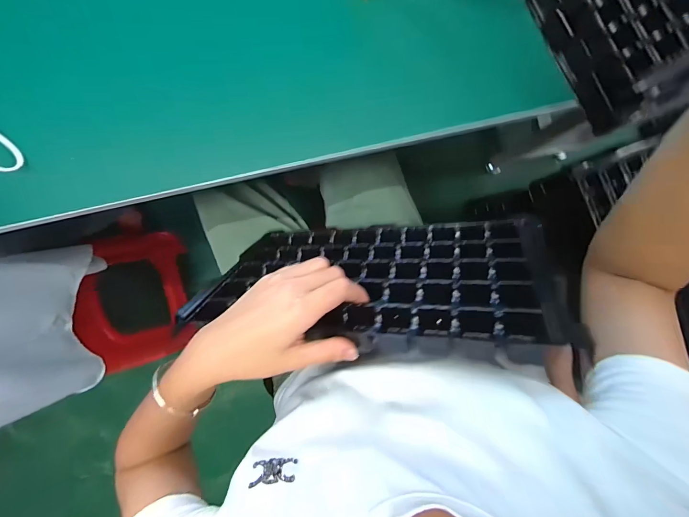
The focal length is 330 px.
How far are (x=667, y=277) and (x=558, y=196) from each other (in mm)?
302

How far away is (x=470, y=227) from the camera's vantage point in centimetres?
40.6

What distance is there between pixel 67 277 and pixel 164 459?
0.436 metres

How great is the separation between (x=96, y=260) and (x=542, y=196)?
2.881ft

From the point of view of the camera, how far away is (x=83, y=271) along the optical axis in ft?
2.079

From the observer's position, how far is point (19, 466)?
1.132 meters

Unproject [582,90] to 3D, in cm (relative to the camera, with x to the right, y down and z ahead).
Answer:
(29.4, -20.7, 40.7)

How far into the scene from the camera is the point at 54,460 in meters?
1.199

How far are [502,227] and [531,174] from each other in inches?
33.39

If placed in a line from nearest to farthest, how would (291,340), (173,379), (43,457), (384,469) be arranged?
1. (384,469)
2. (291,340)
3. (173,379)
4. (43,457)

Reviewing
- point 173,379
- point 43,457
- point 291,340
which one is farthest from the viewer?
point 43,457

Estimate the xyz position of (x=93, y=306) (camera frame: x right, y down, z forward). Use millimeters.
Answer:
(-555, 106, 726)

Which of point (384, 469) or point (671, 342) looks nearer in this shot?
point (384, 469)

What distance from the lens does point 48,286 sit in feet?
1.846

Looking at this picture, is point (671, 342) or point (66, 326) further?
point (66, 326)

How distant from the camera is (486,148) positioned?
1.112 meters

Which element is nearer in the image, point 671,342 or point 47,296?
point 671,342

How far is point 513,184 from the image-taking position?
1120mm

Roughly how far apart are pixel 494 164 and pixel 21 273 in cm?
123.0

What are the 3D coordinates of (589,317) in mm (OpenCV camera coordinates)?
(249, 60, 335)

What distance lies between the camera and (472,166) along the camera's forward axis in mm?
1166

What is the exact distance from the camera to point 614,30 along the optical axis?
1.210 feet

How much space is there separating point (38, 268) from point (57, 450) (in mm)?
1077
